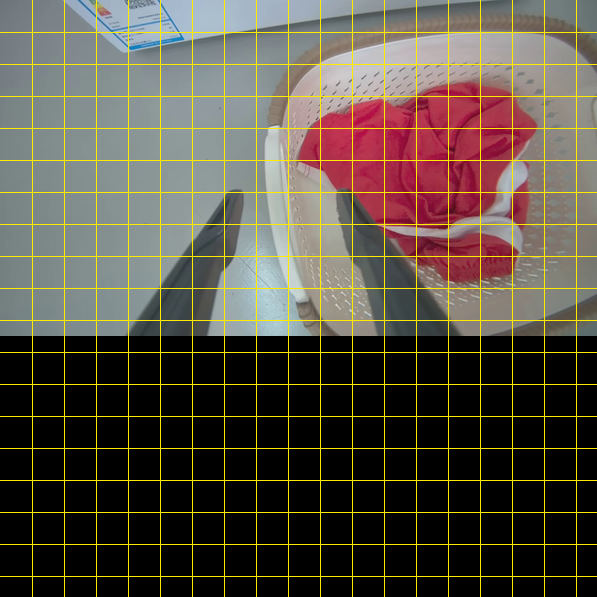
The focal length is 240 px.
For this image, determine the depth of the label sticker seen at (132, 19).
Roughly 9.8 inches

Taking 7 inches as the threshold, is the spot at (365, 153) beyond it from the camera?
Yes

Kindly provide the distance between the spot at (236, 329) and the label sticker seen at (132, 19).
Roughly 14.7 inches

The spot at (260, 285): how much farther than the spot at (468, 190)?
Roughly 2.2 inches

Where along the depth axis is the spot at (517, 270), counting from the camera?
Roughly 8.6 inches

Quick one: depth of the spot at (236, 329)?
Roughly 11.0 inches

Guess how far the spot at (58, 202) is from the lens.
Roughly 11.0 inches

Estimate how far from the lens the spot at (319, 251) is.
Roughly 11.1 inches

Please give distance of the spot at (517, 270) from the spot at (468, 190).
Roughly 3.5 inches

